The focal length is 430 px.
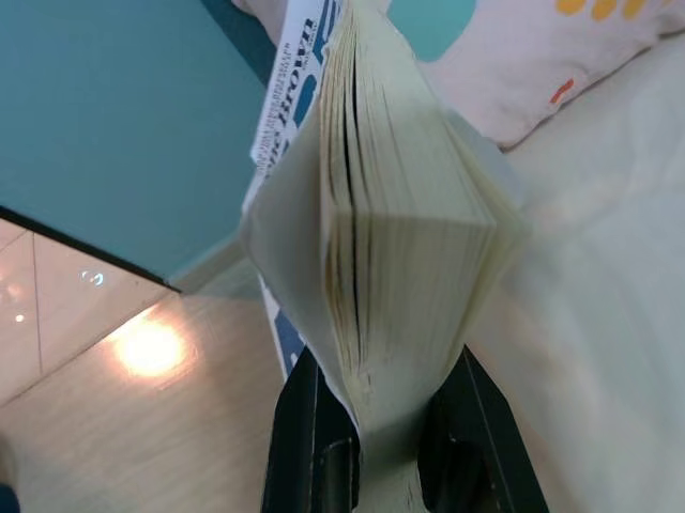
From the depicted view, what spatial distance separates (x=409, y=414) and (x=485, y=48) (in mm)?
265

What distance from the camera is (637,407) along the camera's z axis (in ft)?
0.677

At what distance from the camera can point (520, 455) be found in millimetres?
64

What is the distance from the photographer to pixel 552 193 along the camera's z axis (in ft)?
0.931

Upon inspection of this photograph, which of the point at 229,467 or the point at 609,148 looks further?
the point at 229,467

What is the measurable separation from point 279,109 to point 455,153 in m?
0.150

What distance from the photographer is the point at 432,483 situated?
2.82 inches

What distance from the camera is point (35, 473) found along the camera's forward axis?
955 millimetres

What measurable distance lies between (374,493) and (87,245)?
0.876 meters

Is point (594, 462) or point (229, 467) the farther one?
point (229, 467)

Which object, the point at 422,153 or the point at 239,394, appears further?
the point at 239,394

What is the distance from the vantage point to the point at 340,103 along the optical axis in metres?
0.073

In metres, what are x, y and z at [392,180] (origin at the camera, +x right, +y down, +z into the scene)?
(0.007, -0.010, 0.065)

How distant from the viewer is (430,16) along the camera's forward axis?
271 millimetres

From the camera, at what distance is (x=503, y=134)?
12.24 inches

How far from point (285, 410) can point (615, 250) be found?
0.245 metres

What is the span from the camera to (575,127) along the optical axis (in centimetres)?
30.3

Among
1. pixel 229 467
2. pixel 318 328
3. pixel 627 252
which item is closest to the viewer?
pixel 318 328

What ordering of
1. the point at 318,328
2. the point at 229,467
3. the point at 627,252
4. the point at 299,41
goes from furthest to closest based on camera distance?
the point at 229,467
the point at 627,252
the point at 299,41
the point at 318,328

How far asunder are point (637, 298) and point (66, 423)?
3.839 feet

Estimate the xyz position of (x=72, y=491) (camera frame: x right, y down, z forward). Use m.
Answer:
(-0.560, 0.501, 0.896)

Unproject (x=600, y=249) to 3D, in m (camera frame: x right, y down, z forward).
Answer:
(0.150, 0.000, 0.251)

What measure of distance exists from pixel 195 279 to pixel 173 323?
143 millimetres
